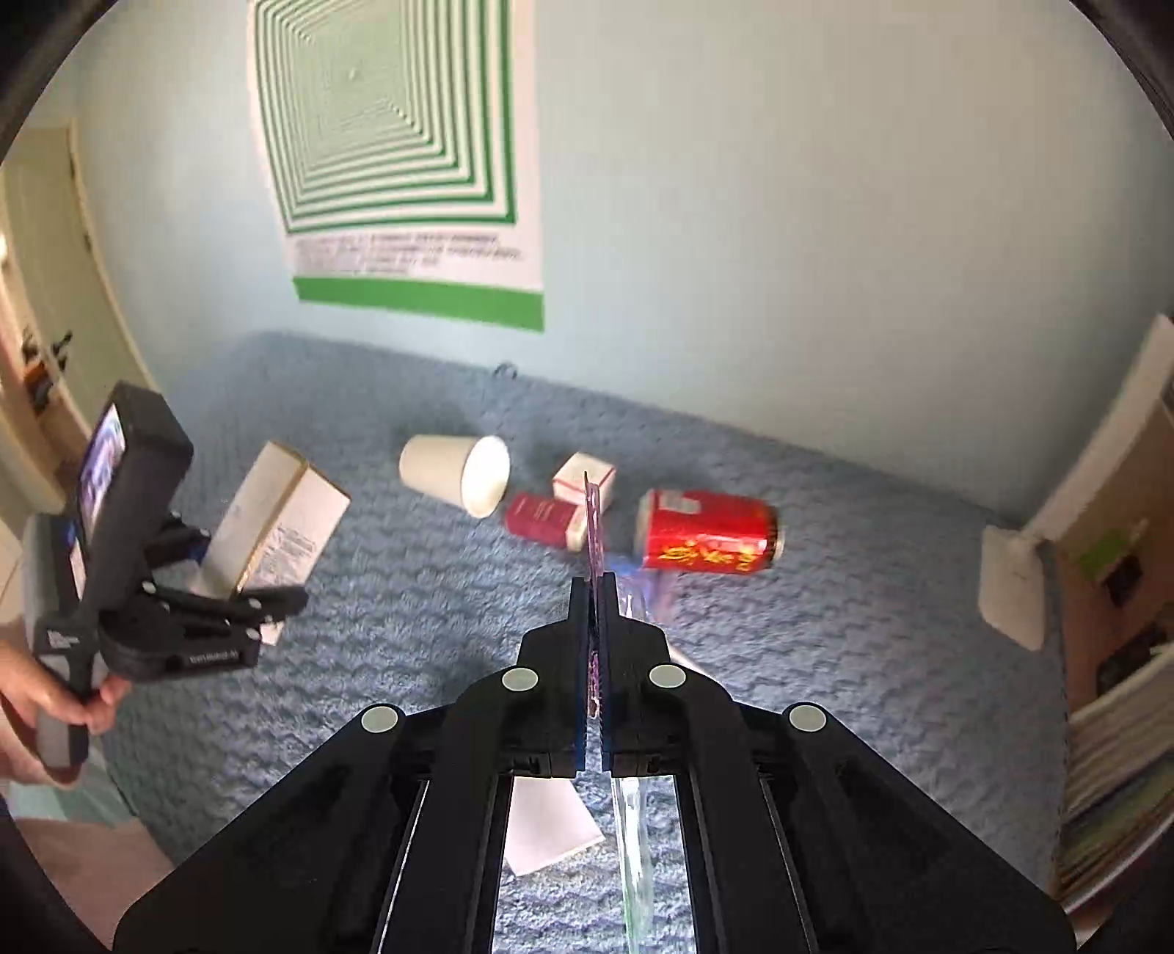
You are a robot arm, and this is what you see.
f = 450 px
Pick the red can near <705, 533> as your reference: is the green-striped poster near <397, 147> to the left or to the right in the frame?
left
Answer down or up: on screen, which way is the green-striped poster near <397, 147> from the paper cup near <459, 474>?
up
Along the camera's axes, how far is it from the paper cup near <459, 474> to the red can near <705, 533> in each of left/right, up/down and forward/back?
19.5 cm right; 4.4 cm down; 3.6 cm back
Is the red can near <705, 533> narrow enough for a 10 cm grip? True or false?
true
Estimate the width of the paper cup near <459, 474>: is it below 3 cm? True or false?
false
